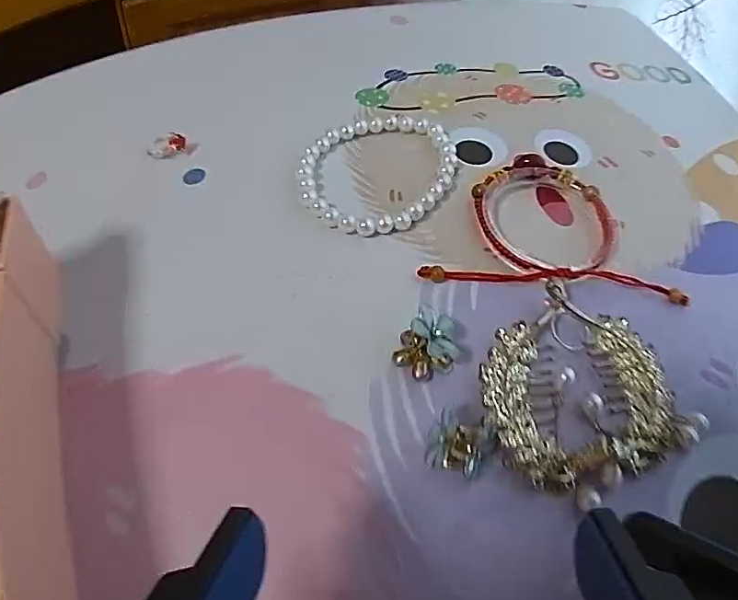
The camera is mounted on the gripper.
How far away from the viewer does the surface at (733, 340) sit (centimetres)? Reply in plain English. Maybe 20.2 cm.
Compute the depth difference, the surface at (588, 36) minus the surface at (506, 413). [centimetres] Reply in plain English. It's 16.8 cm deeper.
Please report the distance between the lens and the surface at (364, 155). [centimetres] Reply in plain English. I'd say 25.5 cm.
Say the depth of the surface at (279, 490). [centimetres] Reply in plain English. About 16.7 cm.
